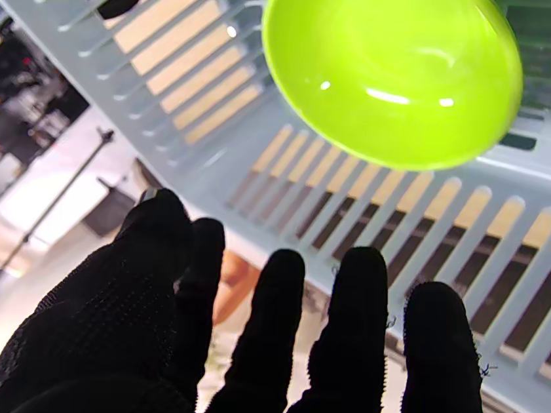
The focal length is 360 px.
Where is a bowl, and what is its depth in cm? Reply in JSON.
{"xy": [393, 78], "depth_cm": 24.3}
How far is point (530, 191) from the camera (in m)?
0.237
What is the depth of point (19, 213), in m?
2.554
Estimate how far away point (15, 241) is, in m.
2.644
